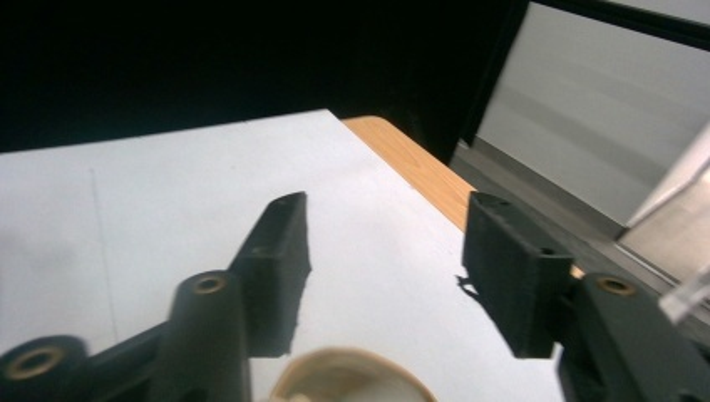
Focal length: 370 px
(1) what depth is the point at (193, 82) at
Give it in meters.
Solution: 0.644 m.
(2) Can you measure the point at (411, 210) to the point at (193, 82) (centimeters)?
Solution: 48.9 cm.
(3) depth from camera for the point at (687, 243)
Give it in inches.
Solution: 57.5 in.
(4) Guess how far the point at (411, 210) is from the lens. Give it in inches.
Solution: 14.8 in.
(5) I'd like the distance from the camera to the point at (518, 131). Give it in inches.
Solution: 63.6 in.
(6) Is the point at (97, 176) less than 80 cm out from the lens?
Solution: Yes.
